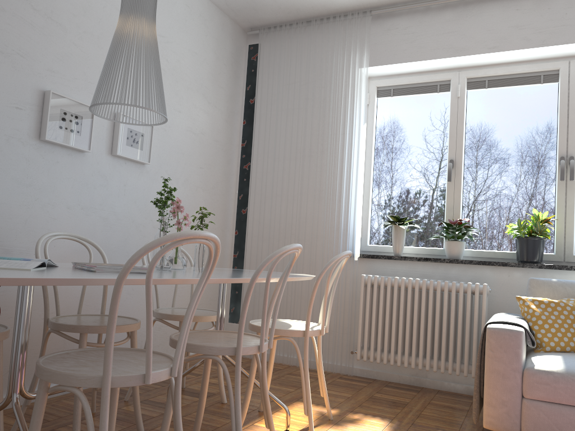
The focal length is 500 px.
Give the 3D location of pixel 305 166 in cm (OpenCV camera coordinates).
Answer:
(15, -47, 410)

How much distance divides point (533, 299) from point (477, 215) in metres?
1.12

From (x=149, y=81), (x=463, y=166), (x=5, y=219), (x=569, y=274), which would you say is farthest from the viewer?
(x=463, y=166)

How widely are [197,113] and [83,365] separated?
9.24 ft

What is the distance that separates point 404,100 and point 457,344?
6.60 feet

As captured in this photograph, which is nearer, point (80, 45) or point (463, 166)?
point (80, 45)

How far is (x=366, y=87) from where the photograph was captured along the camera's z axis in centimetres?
394

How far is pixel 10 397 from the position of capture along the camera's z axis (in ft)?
5.14

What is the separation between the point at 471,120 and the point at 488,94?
0.76 ft

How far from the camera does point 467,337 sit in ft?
10.8

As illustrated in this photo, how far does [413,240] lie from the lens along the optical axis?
157 inches

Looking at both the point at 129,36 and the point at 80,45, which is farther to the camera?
the point at 80,45

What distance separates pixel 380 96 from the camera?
4.21 meters

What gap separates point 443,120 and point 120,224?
2584 millimetres

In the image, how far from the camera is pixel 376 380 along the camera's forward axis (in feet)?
12.1

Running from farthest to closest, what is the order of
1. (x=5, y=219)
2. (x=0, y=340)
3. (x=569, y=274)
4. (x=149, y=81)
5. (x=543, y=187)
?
(x=543, y=187) → (x=569, y=274) → (x=5, y=219) → (x=149, y=81) → (x=0, y=340)

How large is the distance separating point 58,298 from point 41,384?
1041mm

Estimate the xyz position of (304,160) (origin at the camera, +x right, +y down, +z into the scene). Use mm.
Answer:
(141, -527, 4101)

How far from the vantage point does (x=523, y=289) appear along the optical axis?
3383mm

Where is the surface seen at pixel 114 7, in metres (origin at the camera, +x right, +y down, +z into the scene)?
(-1.09, -1.37, 3.14)

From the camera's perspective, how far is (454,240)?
3.66 m

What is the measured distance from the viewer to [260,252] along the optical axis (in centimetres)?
423

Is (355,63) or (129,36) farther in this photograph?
(355,63)
